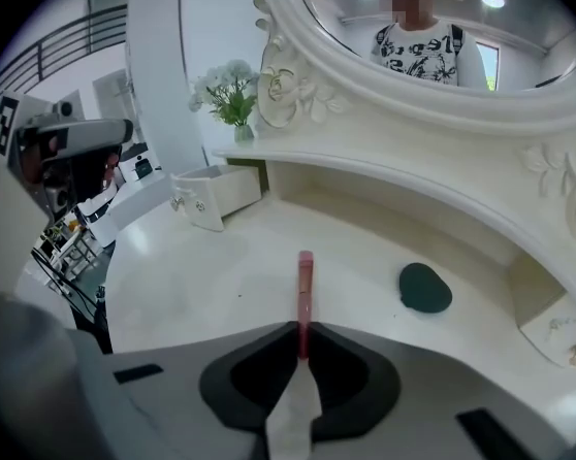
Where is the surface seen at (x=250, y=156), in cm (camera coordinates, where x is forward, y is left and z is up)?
(21.7, 5.5, 10.7)

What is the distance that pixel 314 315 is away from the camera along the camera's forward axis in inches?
4.55

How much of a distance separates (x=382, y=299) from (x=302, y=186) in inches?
9.35

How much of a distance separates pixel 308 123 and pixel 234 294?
297 mm

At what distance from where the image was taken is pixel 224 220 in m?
0.247

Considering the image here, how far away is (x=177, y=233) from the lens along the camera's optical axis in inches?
9.41

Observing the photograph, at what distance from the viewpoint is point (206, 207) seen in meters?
0.207

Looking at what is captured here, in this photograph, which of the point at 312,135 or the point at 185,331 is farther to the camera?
the point at 312,135

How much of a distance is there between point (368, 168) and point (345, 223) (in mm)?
95

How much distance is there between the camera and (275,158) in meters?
0.190

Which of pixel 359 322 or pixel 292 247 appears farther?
pixel 292 247

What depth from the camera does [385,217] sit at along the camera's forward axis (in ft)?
0.680

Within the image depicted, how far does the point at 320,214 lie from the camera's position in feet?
0.750

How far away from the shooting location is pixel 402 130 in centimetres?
16.0

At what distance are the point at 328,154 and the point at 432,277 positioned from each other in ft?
0.550

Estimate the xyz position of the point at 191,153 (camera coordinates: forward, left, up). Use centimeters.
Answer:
(76.1, 53.2, 42.8)

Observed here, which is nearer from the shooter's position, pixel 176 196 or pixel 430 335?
pixel 430 335

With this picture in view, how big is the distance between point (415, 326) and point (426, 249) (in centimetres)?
10.6

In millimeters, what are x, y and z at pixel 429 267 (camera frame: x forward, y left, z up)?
(128, -154, -38)

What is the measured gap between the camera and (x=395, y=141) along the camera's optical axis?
0.570ft

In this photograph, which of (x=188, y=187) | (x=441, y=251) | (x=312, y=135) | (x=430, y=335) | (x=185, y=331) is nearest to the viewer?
(x=430, y=335)

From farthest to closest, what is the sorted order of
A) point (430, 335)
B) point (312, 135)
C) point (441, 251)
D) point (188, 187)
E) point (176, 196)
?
point (312, 135) > point (176, 196) > point (188, 187) > point (441, 251) > point (430, 335)

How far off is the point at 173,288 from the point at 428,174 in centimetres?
27.8
